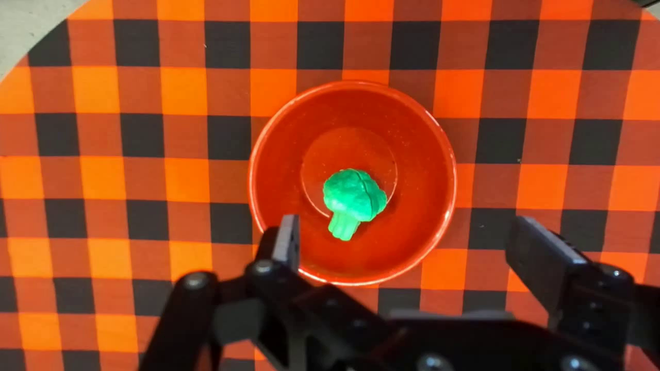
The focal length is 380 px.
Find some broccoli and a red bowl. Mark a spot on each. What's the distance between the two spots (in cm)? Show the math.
Broccoli: at (355, 198), depth ≈ 29.8 cm
Red bowl: at (356, 110), depth ≈ 31.7 cm
Gap in the image plane ≈ 7.3 cm
Depth gap = 31.7 - 29.8 = 1.9 cm
Distance = sqrt(gap in the image plane^2 + depth gap^2) = sqrt(7.3^2 + 1.9^2) = 7.5 cm
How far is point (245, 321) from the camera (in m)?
0.11
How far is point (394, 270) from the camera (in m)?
0.30
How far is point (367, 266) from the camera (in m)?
0.32
